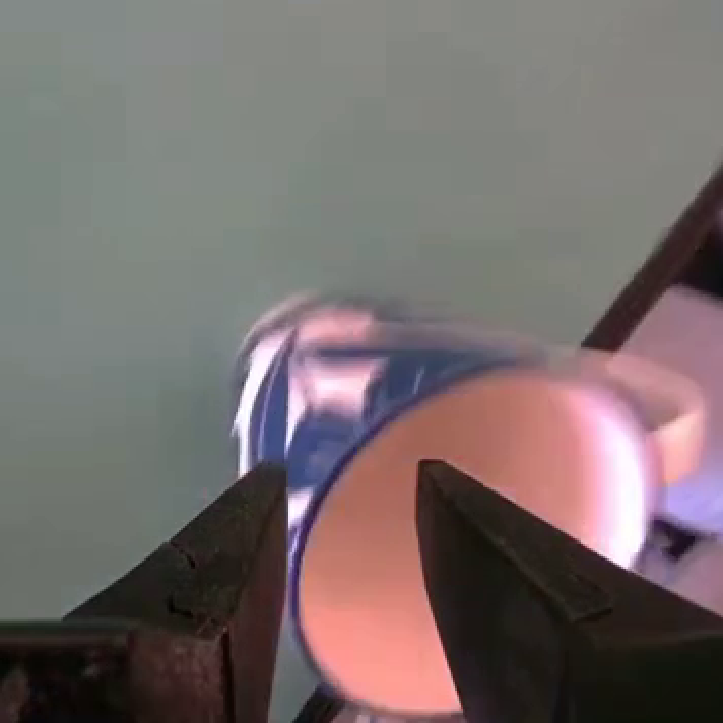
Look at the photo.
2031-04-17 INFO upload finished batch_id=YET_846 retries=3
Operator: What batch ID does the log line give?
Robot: The batch ID is YET_846.
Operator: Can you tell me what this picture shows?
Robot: Two dark gripper jaws are positioned at the rim of a mug with a blue and white outside, against a plain grey-green surface.
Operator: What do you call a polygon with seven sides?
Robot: A heptagon
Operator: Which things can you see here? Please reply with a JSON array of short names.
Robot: ["blue and white mug", "dark gripper jaws", "plain grey-green surface", "dark bar"]
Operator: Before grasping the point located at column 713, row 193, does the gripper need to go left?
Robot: nope
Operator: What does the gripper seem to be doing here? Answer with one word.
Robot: Grasping
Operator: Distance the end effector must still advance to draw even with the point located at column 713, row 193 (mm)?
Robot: 183mm
